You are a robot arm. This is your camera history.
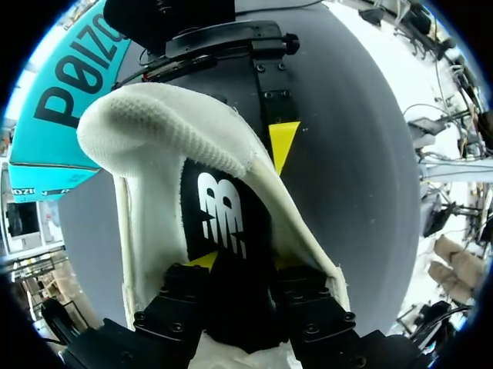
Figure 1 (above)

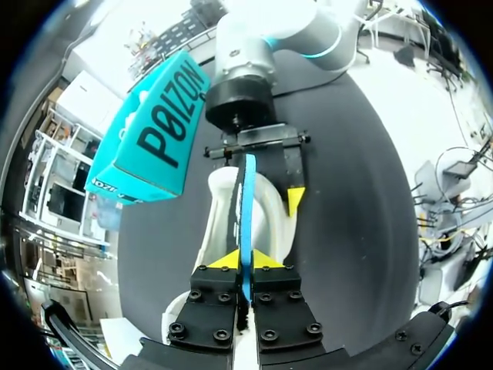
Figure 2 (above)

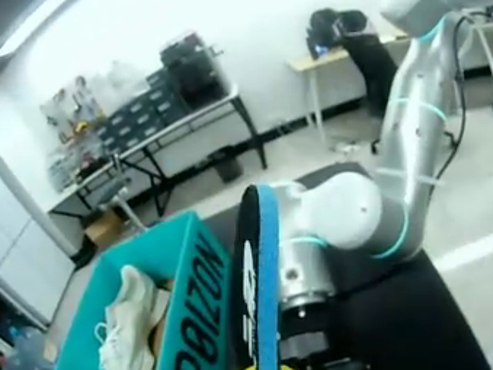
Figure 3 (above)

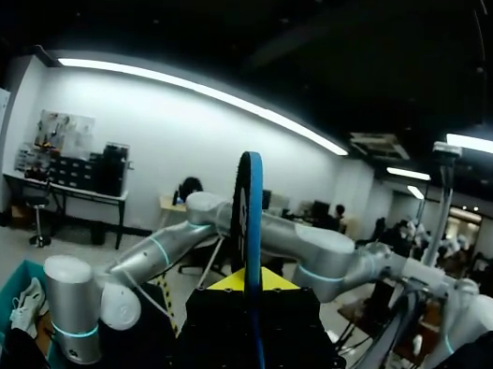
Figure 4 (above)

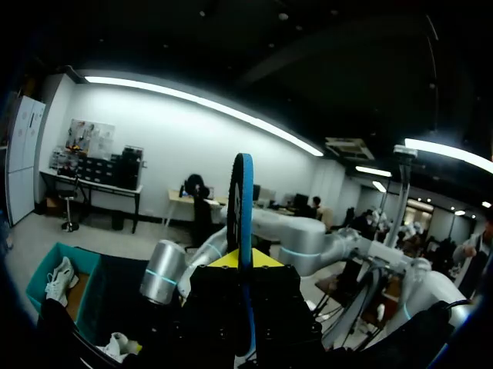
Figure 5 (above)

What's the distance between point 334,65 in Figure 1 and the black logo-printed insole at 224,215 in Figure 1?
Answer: Roughly 19.7 cm.
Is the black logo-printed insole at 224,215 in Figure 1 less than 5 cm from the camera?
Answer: No.
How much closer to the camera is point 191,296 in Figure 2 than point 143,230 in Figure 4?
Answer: 279.6 cm.
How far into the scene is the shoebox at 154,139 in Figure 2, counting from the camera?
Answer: Roughly 25.1 cm.
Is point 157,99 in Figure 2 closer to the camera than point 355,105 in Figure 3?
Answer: Yes.
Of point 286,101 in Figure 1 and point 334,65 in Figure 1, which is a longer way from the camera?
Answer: Point 334,65 in Figure 1.
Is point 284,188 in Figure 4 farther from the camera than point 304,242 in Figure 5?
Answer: Yes.
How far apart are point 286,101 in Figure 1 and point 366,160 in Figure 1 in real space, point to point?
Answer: Roughly 10.3 cm.
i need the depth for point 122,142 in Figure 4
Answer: Roughly 250.4 cm.
